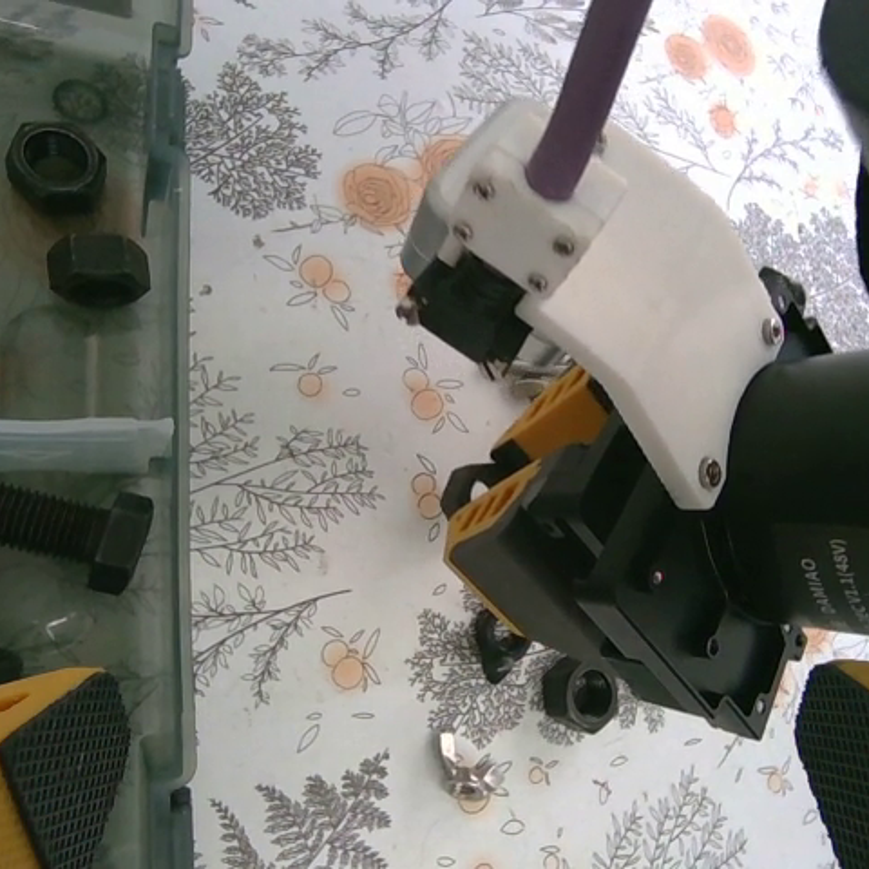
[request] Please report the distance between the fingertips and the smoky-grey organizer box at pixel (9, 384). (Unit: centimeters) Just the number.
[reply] 17.3
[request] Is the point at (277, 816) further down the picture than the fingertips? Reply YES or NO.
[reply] YES
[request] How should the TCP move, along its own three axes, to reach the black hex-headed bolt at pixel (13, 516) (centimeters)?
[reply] 11.1 left, 2.2 down, 8.0 forward
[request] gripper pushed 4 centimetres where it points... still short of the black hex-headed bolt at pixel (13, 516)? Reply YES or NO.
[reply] YES
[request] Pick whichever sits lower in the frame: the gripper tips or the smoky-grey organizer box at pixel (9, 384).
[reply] the gripper tips
